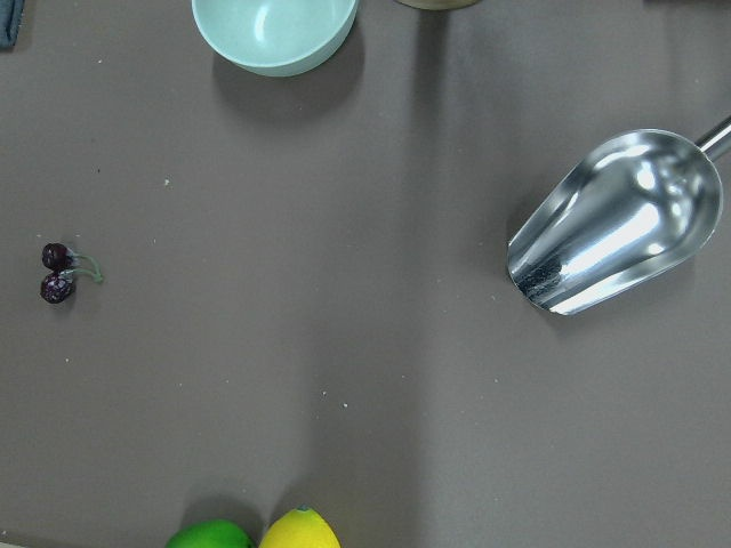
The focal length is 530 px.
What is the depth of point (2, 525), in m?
0.453
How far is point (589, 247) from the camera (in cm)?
37.8
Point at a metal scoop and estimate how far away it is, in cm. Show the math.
Pixel: (641, 202)
Edge pixels: (596, 149), (659, 273)
Apparent span = √((659 - 596)² + (273 - 149)²) = 139 px
Real span ≈ 9.7 cm
Distance from the camera = focal length · real span / apparent span = 530 · 9.7 / 139 = 37.0 cm
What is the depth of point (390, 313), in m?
0.418
